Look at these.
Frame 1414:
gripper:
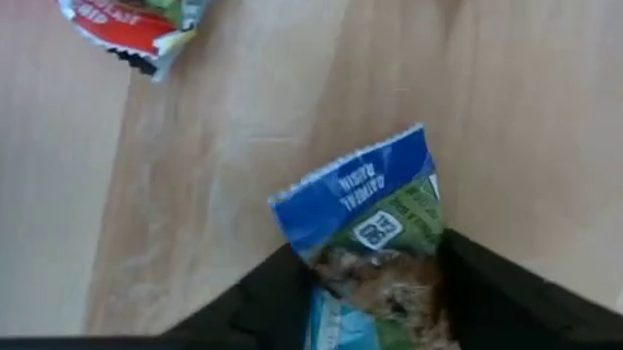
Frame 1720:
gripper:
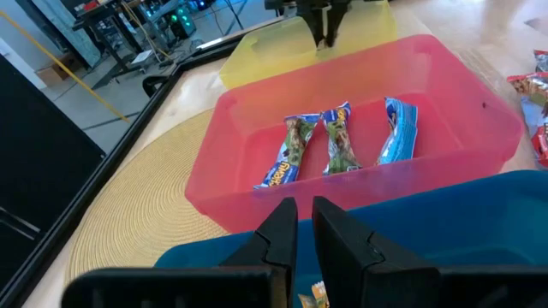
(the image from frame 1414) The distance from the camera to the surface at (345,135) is 3.1 inches.
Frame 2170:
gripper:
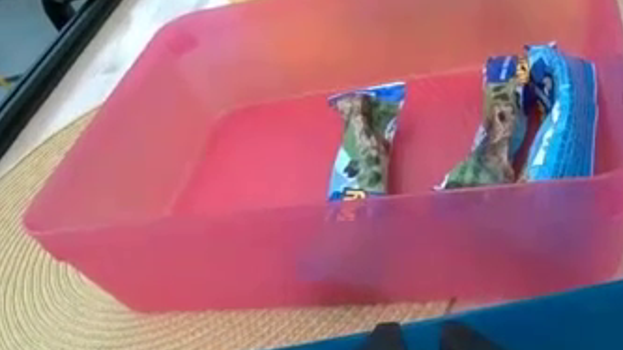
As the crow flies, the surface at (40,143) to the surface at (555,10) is 15.1 inches.
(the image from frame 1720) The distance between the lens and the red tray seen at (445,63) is 10.4 inches.
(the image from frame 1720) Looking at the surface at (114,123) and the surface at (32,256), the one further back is the surface at (114,123).
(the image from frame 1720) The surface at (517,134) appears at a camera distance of 6.8 inches.
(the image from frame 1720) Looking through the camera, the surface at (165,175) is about 15.6 inches away.
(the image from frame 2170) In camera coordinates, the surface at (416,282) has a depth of 9.1 inches.
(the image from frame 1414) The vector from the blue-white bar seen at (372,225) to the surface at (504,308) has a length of 1.1 inches.
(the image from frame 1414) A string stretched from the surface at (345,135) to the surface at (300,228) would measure 0.8 inches.
